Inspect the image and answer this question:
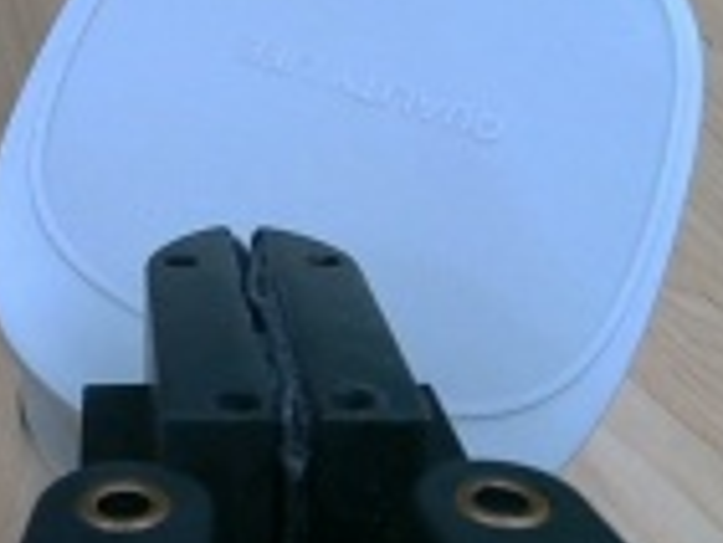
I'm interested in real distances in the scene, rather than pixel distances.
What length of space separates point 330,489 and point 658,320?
0.767 ft

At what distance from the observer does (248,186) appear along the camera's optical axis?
134mm

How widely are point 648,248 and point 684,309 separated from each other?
181 mm

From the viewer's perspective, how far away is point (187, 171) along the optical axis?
0.134 meters

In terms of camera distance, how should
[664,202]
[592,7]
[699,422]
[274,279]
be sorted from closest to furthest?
[274,279] < [664,202] < [592,7] < [699,422]

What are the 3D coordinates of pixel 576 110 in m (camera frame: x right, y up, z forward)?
(0.027, 0.021, 0.152)

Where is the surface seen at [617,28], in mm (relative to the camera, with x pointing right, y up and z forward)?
(33, 32, 156)

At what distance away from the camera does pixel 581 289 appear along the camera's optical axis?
128 millimetres

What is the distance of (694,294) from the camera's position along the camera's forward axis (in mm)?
310

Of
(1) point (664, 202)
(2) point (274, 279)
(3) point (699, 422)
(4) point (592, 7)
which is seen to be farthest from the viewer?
(3) point (699, 422)

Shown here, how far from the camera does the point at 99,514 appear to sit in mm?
70

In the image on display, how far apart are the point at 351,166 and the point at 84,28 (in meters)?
0.039

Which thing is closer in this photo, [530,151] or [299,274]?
[299,274]

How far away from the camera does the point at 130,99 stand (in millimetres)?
137

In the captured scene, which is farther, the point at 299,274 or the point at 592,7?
the point at 592,7

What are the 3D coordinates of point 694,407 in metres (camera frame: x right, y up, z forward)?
(0.077, -0.032, 0.285)

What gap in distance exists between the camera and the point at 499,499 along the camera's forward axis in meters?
0.075

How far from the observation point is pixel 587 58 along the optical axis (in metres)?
0.154

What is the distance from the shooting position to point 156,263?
10.9 centimetres

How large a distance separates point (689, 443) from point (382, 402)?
0.689 feet

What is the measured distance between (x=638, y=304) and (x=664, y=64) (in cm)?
4.3

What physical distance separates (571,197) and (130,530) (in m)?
0.083

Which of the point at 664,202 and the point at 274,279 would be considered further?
the point at 664,202
